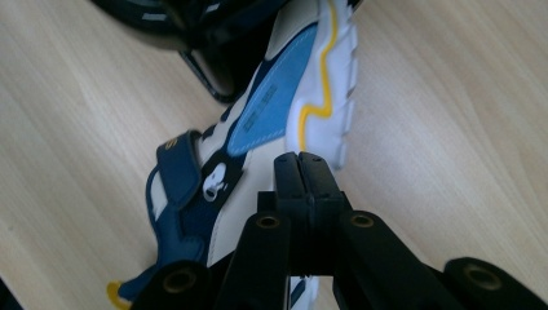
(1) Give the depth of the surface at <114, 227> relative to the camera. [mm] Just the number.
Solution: 204
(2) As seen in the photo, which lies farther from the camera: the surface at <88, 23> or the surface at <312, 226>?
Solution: surface at <88, 23>
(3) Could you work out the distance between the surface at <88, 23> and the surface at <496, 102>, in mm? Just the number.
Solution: 318
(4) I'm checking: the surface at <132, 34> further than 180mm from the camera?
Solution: No.
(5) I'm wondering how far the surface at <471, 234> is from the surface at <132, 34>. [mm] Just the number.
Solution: 251
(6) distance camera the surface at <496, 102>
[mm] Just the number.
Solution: 213
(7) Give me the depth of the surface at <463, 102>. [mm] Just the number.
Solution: 213
